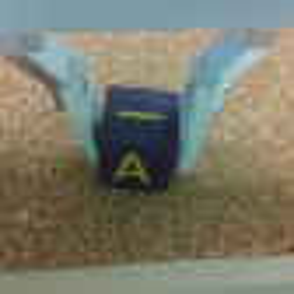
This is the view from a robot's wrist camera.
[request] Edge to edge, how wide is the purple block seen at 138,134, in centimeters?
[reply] About 3 centimeters
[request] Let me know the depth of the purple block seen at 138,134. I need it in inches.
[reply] About 6 inches
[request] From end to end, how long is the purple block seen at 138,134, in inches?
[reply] About 2 inches
